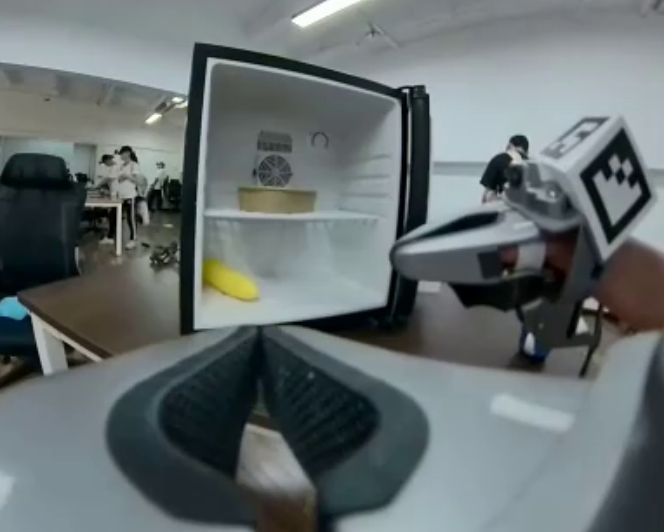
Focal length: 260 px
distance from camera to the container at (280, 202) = 45 cm
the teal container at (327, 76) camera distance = no teal container in view
